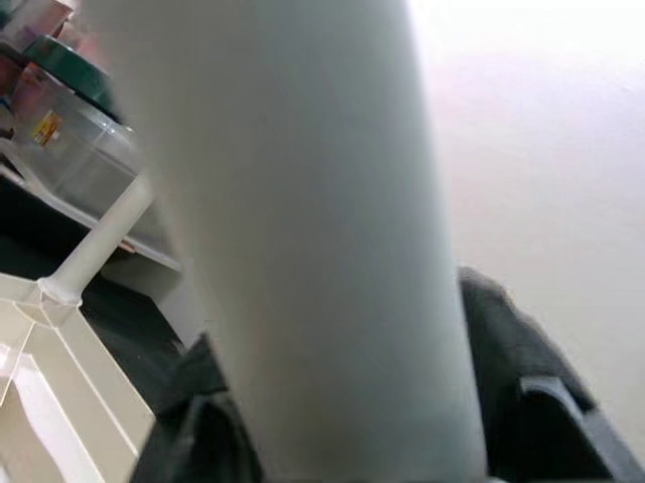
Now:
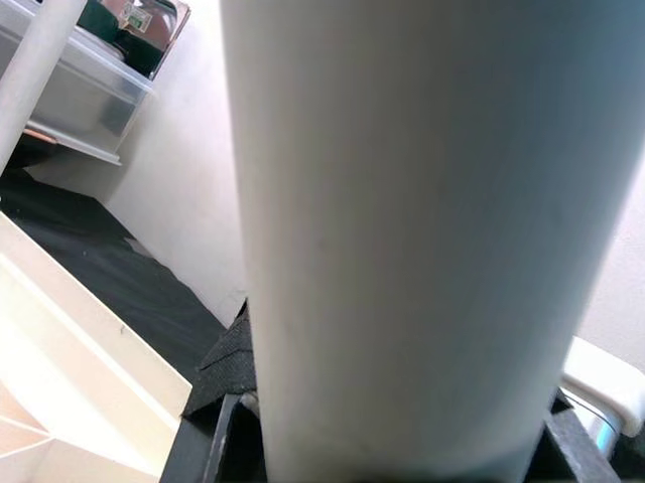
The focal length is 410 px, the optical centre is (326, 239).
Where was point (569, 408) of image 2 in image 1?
on the gripper
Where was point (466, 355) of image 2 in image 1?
out of view
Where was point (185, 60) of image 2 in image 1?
hidden
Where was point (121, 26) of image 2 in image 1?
hidden
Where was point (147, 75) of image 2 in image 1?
hidden
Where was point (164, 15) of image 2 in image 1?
hidden
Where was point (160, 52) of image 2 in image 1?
hidden
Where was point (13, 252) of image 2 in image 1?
[88, 357]
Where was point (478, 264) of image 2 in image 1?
out of view
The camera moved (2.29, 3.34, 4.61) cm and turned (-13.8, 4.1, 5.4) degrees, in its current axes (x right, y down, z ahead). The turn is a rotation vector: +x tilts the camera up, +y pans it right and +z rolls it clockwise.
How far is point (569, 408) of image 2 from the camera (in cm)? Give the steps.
In image 1: it moves with the camera, so can't triangulate
Estimated depth ~ 6.8 cm
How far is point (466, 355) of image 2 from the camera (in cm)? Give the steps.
In image 1: out of view, so can't triangulate
Estimated depth ~ 4.5 cm
